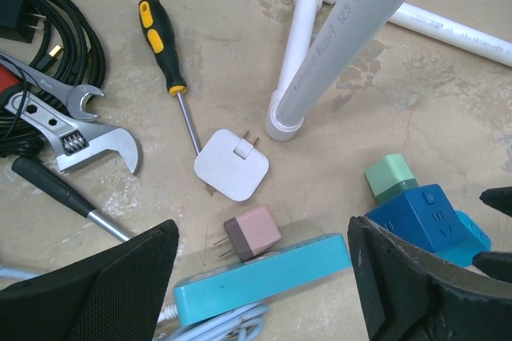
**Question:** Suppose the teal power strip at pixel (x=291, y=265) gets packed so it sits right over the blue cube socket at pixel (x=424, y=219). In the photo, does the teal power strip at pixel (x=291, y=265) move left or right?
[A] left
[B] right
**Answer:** [B] right

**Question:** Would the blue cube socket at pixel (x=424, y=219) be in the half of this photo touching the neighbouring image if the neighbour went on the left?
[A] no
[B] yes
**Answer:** [A] no

